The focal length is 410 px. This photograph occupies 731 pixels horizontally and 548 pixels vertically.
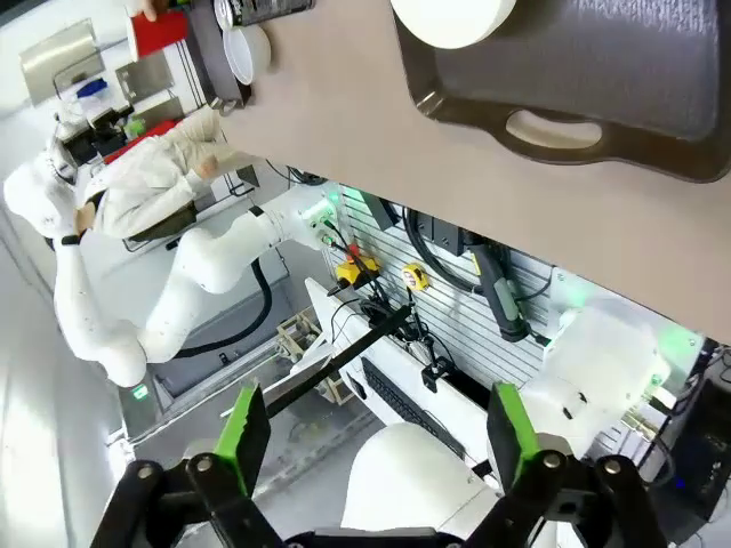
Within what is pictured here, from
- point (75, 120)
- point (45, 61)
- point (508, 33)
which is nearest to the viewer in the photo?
point (508, 33)

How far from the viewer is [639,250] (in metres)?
0.28

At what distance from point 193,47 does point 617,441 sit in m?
1.17

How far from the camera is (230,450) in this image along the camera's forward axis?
9.9 cm

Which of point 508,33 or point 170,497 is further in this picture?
point 508,33

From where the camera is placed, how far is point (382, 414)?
1636mm

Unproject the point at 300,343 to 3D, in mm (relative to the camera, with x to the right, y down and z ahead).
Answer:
(-748, 639, 4321)

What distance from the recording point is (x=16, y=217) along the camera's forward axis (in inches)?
114.83

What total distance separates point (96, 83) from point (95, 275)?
208.2 cm

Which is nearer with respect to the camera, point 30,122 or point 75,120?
point 75,120

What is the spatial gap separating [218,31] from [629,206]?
76.6 cm

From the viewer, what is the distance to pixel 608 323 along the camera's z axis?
0.48 m

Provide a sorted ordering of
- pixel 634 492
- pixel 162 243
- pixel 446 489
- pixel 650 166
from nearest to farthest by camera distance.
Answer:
pixel 634 492 → pixel 650 166 → pixel 446 489 → pixel 162 243

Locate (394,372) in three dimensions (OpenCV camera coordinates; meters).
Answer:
(0.071, 0.275, 1.248)

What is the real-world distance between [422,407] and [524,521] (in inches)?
46.13

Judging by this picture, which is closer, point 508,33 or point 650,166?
point 650,166

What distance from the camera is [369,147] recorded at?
52.0cm

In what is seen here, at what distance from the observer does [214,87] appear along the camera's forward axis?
0.87 metres

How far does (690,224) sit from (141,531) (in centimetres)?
33.3

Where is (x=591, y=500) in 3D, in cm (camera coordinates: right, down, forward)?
(5.5, 5.4, 8.3)

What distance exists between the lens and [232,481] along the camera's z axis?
0.285 feet

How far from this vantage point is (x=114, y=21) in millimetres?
2707

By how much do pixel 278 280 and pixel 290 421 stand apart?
205.9 centimetres
